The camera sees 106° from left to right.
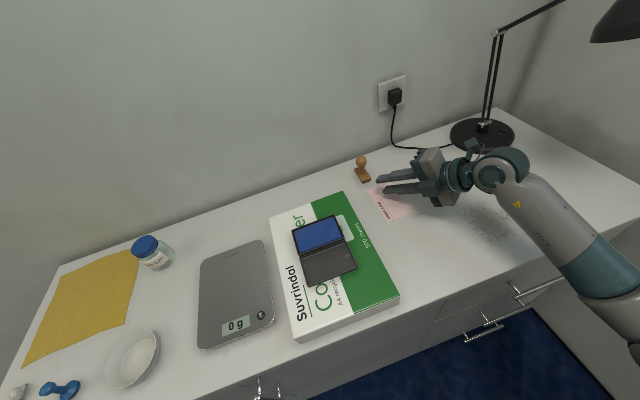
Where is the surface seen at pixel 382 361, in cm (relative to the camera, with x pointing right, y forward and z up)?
(23.4, 91.3, -60.5)

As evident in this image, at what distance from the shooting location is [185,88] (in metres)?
0.535

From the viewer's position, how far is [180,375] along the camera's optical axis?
0.483 metres

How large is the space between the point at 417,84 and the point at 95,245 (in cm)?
108.1

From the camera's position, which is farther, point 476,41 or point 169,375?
point 476,41

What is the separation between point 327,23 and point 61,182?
2.404 feet

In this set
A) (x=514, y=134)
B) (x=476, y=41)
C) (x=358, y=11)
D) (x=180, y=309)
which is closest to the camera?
(x=358, y=11)

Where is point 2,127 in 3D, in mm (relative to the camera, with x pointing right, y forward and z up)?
(-634, 487, 145)

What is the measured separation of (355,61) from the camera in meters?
0.604

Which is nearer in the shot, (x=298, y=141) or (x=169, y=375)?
(x=169, y=375)

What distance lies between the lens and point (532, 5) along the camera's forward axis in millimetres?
640

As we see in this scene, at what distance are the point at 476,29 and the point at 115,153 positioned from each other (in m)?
0.963

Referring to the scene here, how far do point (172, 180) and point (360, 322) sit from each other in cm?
60.5

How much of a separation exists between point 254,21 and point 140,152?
0.408m

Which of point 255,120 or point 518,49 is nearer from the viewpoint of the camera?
point 255,120

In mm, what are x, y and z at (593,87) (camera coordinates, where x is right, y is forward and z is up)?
(712, 635, 293)

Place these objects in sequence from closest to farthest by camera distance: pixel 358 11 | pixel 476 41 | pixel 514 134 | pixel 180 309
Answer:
pixel 358 11, pixel 180 309, pixel 476 41, pixel 514 134

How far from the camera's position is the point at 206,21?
1.538ft

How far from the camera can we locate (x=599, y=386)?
36.39 inches

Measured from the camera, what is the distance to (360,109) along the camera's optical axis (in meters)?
0.700

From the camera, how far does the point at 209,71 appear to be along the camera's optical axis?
0.527 meters

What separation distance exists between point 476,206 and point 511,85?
51.2 cm

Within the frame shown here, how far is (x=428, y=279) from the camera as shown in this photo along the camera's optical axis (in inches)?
20.05
